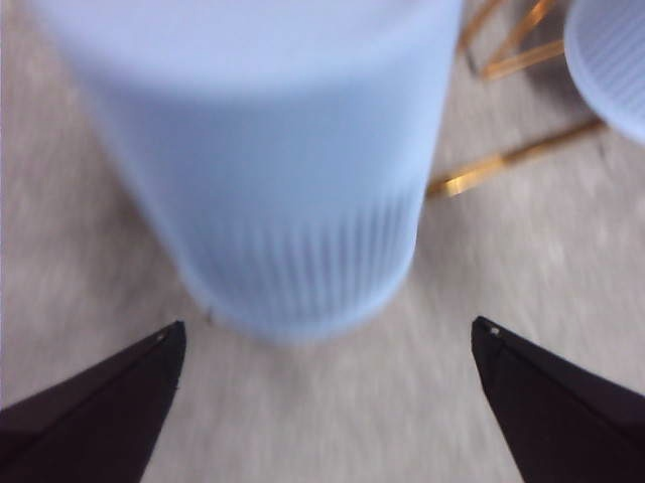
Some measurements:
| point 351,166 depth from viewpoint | 6.3 inches |
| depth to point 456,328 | 8.0 inches |
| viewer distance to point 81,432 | 3.3 inches |
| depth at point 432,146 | 8.4 inches |
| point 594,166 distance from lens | 8.5 inches |
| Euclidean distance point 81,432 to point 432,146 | 7.0 inches |
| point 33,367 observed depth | 7.6 inches |
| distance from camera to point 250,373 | 7.8 inches |
